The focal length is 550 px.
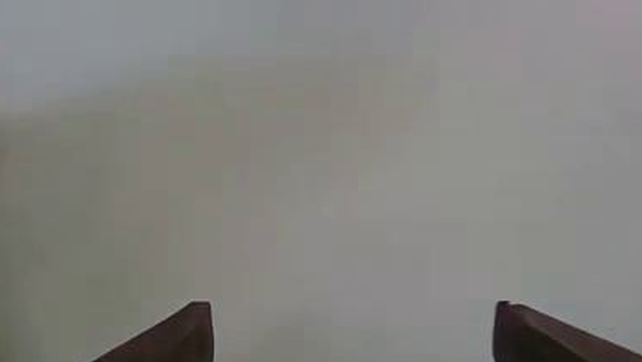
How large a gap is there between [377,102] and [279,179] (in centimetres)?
4.9

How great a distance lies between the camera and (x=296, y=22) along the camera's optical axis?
0.685 ft

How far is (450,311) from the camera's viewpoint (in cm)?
20.2

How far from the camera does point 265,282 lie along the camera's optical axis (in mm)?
184

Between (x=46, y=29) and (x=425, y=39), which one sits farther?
(x=425, y=39)

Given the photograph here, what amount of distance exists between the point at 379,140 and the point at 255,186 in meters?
0.05

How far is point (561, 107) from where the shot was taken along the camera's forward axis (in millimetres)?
237

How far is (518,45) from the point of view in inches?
9.35

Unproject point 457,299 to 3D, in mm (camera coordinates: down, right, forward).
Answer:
(45, 51, 203)

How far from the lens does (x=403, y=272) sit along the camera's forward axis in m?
0.20

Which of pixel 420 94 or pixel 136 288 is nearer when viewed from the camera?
pixel 136 288

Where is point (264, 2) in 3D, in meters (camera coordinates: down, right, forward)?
(-0.065, -0.021, 0.207)

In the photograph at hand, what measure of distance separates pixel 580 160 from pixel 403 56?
8.8 cm

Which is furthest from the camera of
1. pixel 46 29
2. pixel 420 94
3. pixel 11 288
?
pixel 420 94

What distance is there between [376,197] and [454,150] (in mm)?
39

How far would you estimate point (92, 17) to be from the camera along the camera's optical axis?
18.6 cm

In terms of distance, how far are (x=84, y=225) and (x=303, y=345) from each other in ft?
0.27

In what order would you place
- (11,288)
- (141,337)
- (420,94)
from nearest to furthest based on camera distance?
(141,337) < (11,288) < (420,94)

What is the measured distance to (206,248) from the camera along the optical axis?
18.0 cm

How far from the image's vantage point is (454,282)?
204mm

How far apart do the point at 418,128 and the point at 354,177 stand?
0.112 ft

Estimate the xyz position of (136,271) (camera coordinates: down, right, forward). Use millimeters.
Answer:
(29, -59, 172)

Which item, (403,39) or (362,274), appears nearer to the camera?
(362,274)
